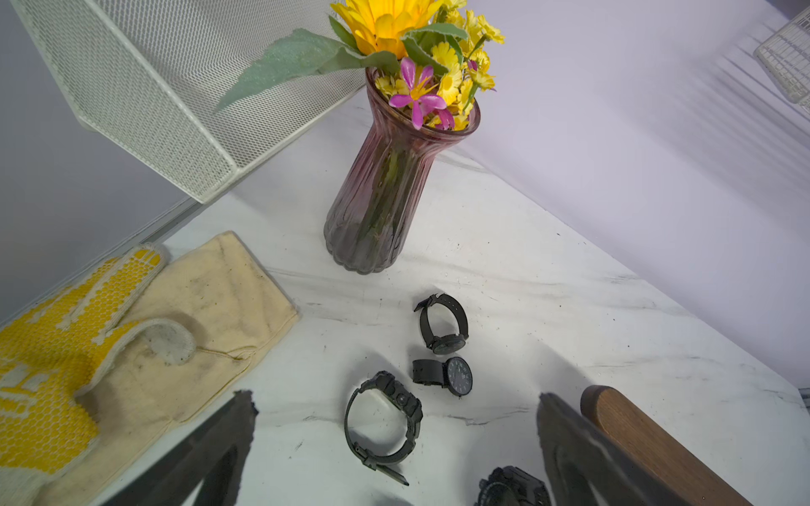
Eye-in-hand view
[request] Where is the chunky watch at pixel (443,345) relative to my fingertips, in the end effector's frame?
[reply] right: 5.2 centimeters, down: 15.5 centimeters and forward: 18.6 centimeters
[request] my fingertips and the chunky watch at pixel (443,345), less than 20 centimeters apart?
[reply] nope
